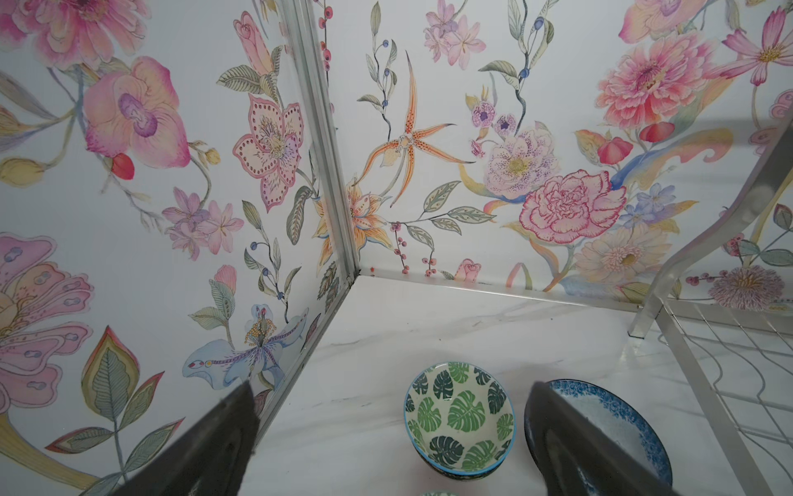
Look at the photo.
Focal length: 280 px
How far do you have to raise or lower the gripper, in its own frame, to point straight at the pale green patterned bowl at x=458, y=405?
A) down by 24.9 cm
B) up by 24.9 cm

A

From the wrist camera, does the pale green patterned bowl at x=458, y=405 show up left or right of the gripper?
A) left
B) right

B

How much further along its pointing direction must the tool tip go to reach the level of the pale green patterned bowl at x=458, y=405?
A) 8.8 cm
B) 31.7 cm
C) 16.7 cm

C

